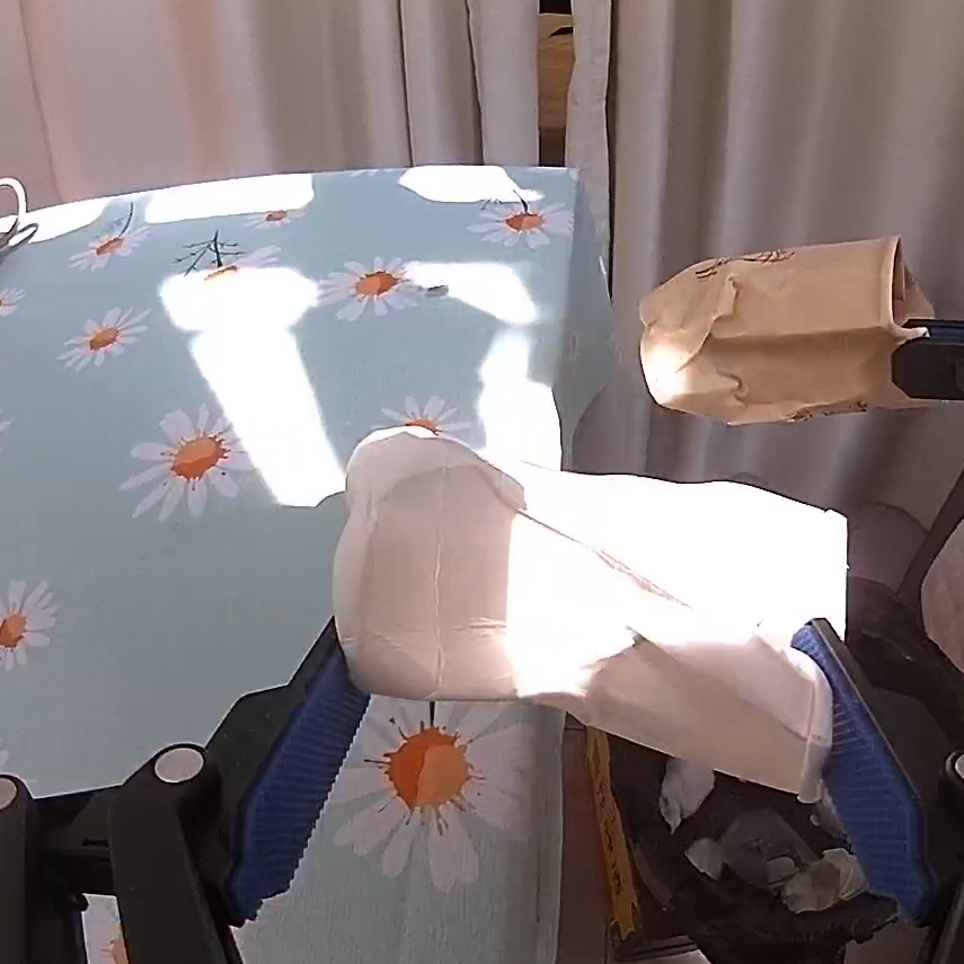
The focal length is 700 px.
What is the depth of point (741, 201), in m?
0.766
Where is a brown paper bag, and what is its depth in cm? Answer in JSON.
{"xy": [781, 333], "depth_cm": 18.2}
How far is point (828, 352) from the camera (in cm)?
18.2
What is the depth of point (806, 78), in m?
0.700
